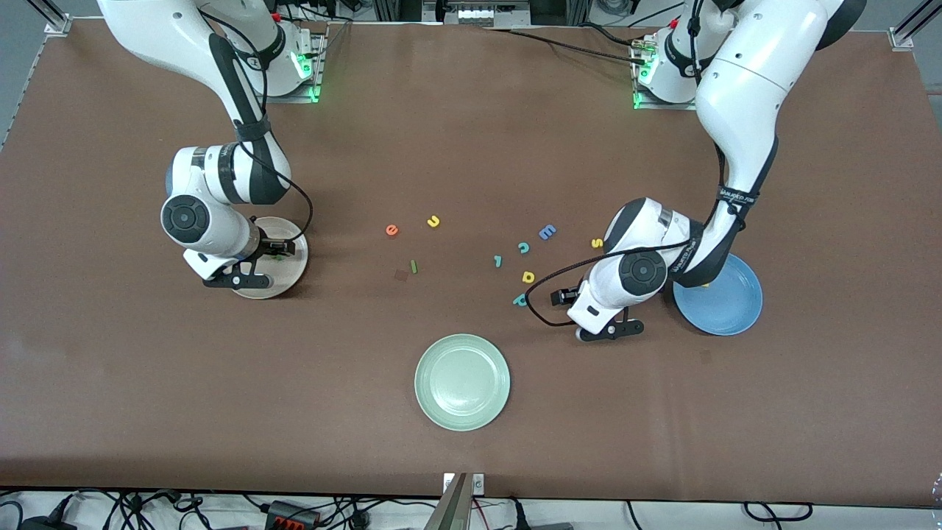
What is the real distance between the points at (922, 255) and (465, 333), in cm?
109.0
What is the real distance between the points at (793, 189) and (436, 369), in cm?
97.3
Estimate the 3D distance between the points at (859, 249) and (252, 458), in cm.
144.2
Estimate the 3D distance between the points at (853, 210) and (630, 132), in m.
0.560
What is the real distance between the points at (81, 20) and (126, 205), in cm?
62.8
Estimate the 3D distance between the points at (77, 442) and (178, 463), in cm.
22.0
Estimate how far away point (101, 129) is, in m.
1.239
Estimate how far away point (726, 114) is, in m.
0.652
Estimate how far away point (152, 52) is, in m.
0.644
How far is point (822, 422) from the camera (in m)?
1.005
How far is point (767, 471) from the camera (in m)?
0.976
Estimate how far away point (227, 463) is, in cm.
97.9
